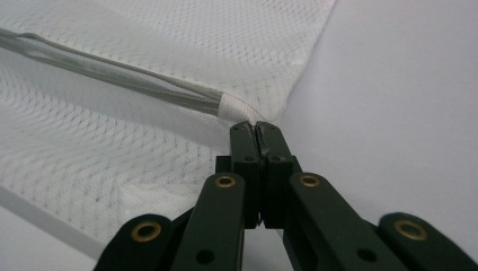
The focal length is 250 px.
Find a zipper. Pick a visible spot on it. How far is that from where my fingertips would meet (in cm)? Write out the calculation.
Where the fingertips would meet: pixel (258, 149), depth ≈ 11.2 cm
Zipper: pixel (194, 97), depth ≈ 15.2 cm
Ahead = object depth − fingertip depth = 15.2 − 11.2 = 4.0 cm
Right of the fingertips ≈ -3.6 cm
Down from the fingertips ≈ -3.0 cm
Distance = √(ahead² + right² + down²) = √(4.0² + (-3.6)² + (-3.0)²) = 6.2 cm
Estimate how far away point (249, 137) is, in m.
0.095
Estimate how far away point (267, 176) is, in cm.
7.8
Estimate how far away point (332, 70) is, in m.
0.202
